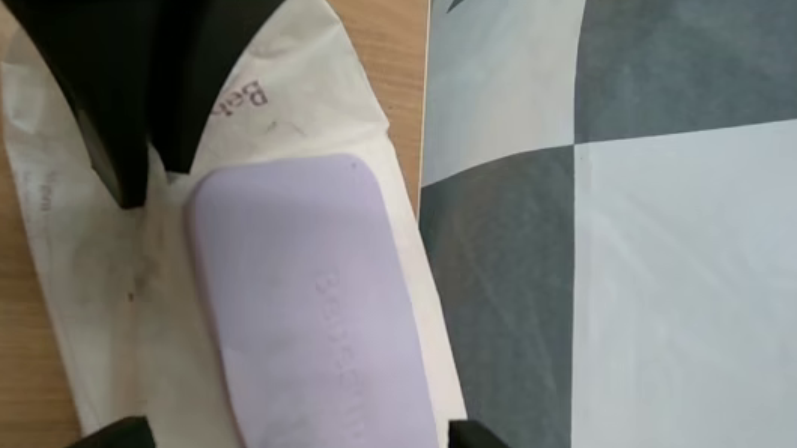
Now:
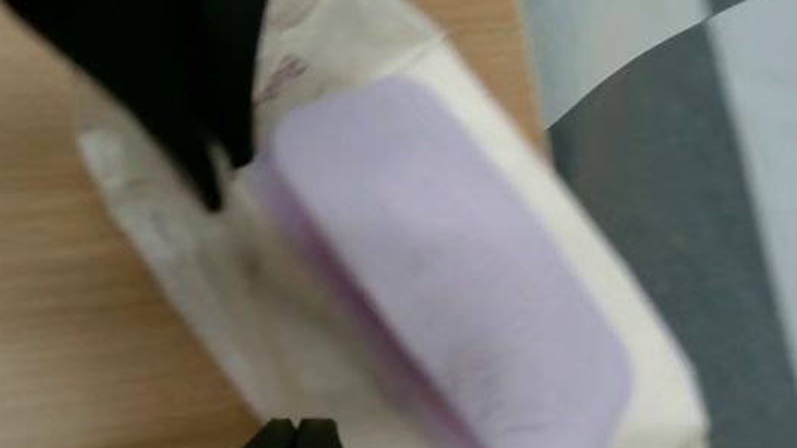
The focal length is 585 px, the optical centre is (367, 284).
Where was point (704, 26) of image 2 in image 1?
[572, 149]
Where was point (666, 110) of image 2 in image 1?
[525, 207]
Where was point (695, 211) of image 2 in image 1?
[527, 299]
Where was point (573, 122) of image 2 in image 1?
[446, 189]
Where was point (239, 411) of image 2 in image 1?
[71, 406]
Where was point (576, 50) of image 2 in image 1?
[465, 127]
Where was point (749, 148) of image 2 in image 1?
[580, 260]
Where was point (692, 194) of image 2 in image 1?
[528, 284]
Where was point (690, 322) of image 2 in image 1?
[501, 390]
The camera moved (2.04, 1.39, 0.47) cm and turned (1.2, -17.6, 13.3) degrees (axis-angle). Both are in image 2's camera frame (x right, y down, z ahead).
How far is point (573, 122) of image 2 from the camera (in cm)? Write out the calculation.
Same point in image 1: (446, 189)
Lens distortion: small
With the camera's turn undone = (446, 189) rotated by (-1.2, 17.6, -13.3) degrees = (615, 155)
Disparity in x = 615 - 573 = 42 px
Pixels from centre = 615 - 367 = 248 px
Depth = (focal length · move right - pixels from centre · move ahead) / disparity = (585 · 2.04 - 248 · 0.47) / 42 = (1193.4 - 116.56) / 42 = 1076.84 / 42 = 25.6 cm
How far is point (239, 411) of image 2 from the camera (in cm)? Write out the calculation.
Same point in image 1: (71, 406)
Lens distortion: small
With the camera's turn undone = (71, 406) rotated by (-1.2, 17.6, -13.3) degrees = (303, 447)
Disparity in x = 303 - 239 = 64 px
Pixels from centre = 303 - 367 = -64 px
Depth = (focal length · move right - pixels from centre · move ahead) / disparity = (585 · 2.04 - (-64) · 0.47) / 64 = (1193.4 - (-30.08)) / 64 = 1223.48 / 64 = 19.1 cm
